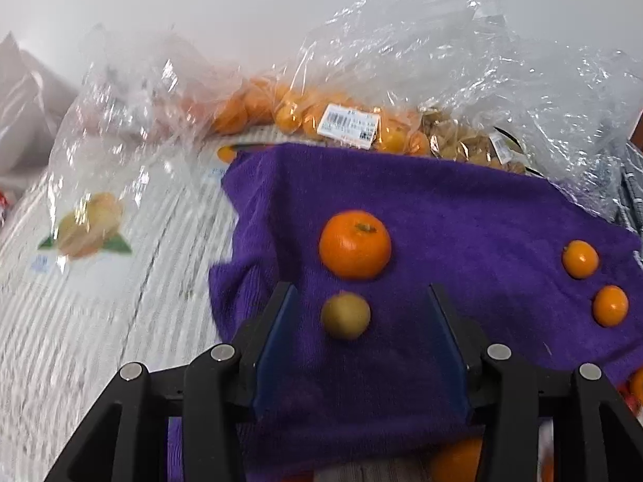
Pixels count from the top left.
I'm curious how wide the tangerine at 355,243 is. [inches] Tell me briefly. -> Looks like 1.6 inches.
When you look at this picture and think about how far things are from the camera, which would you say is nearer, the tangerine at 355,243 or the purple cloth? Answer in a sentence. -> That's the tangerine.
